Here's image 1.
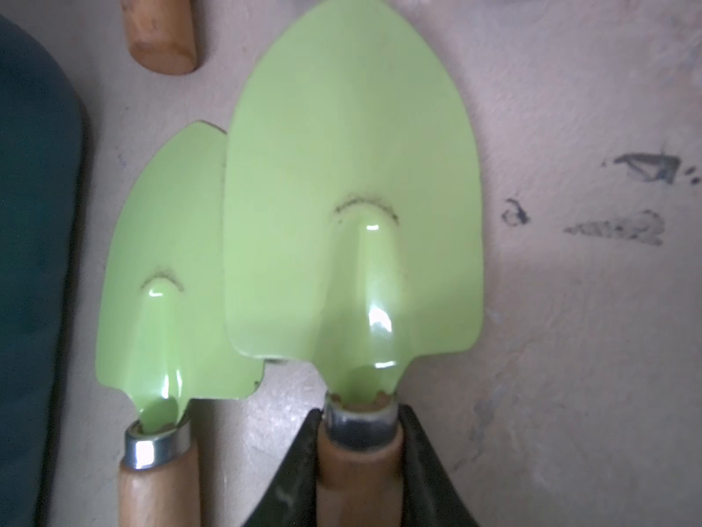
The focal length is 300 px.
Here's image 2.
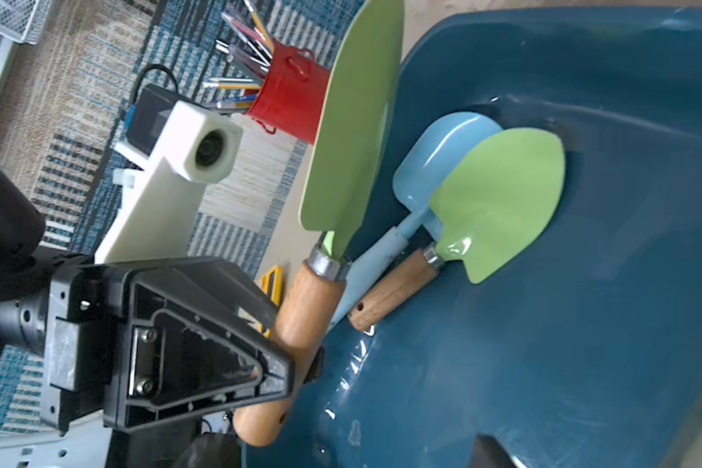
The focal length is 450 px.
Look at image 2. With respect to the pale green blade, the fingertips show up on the left side of the frame.
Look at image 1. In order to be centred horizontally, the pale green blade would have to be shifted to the right.
